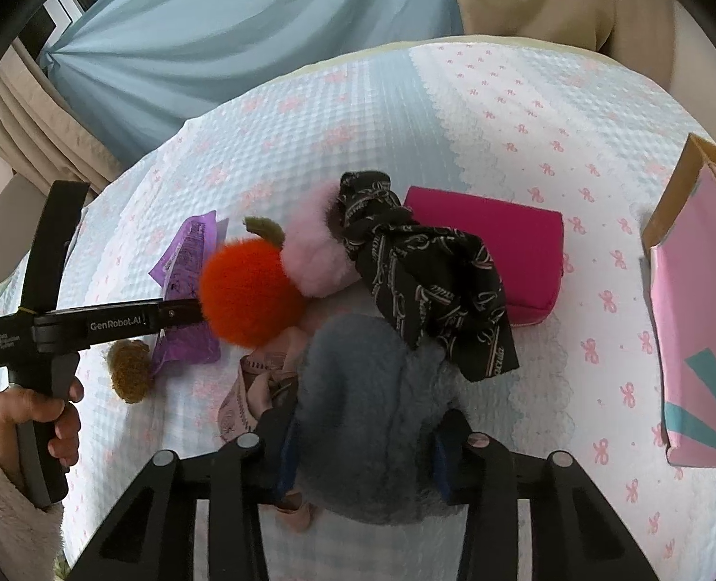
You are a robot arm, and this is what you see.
- estimated depth of the point at (340,372) (mm): 94
- viewer distance to the point at (607,331) (mm): 110
- the point at (406,266) camera depth (mm): 91
